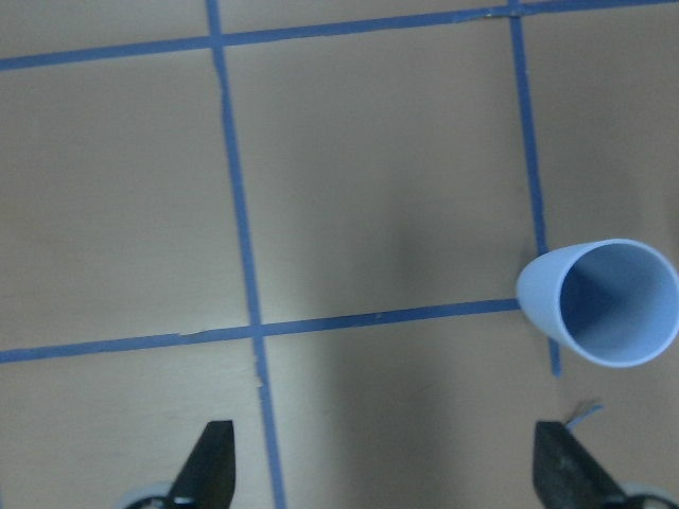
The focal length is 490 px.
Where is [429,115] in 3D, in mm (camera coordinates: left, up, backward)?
(-70, 114, -397)

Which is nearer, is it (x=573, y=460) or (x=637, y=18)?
(x=573, y=460)

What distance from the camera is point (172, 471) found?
40.4cm

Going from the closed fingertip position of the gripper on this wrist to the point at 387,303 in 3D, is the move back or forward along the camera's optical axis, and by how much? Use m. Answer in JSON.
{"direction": "forward", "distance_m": 0.240}

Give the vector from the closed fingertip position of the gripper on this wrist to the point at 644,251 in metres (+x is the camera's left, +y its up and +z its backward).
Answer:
(-0.170, 0.060, -0.136)

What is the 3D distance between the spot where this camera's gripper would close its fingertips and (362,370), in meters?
0.244

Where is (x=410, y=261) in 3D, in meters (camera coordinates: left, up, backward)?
(-0.055, -0.004, -0.399)

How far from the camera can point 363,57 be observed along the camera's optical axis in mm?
397

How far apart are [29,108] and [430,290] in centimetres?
35.8

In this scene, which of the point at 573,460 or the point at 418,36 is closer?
the point at 573,460

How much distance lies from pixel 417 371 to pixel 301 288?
11.6 cm

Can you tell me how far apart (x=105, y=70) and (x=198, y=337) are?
230mm

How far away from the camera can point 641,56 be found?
1.297 feet

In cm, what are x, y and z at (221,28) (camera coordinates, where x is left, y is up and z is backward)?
(9.8, 18.5, -39.7)

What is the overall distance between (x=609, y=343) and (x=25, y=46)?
50.1 centimetres

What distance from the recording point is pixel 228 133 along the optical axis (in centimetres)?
39.9

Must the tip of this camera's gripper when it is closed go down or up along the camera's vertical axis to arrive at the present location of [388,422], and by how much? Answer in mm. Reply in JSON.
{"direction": "down", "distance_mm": 78}

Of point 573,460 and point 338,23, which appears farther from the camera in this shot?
point 338,23

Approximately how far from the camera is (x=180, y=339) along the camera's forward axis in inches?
15.83

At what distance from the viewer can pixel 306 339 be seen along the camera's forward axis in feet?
1.316

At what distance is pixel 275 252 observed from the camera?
0.400 m

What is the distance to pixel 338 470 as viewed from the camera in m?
0.403

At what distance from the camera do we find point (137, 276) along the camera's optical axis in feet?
1.316

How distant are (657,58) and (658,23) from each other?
0.093 feet

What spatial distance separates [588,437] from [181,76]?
44.2 centimetres
